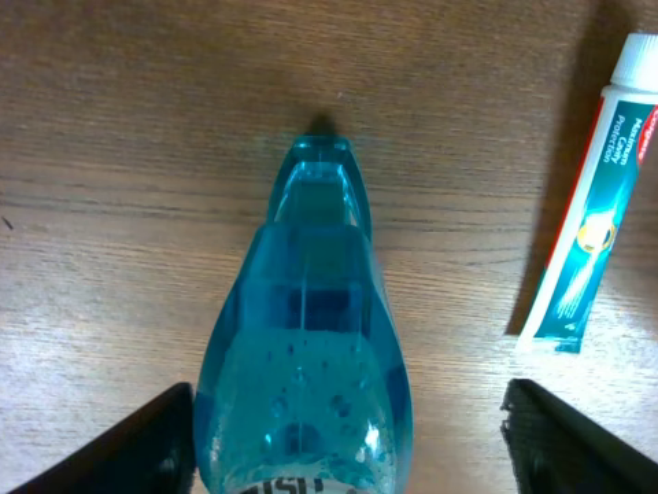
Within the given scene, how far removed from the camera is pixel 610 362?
8.98 inches

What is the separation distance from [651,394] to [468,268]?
14.1 centimetres

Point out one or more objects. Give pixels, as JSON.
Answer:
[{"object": "bottle", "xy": [309, 345]}]

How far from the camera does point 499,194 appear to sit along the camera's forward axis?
191 mm

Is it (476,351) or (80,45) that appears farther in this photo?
(476,351)

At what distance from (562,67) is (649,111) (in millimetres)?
36

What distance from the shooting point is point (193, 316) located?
0.218 metres

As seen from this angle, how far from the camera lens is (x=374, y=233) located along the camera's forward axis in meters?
0.200

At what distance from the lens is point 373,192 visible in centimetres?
19.2

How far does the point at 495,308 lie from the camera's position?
215 millimetres

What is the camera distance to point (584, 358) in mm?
227

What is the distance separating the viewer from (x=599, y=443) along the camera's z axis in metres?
0.063

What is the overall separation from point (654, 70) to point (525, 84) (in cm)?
4.4

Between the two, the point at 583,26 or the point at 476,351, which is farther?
the point at 476,351

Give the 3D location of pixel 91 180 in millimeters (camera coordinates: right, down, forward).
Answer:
(-99, -28, 191)

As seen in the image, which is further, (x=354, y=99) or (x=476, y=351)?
(x=476, y=351)

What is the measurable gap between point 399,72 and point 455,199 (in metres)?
0.059

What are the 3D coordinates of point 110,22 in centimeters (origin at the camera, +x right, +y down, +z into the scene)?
(-8.0, -8.2, 16.7)
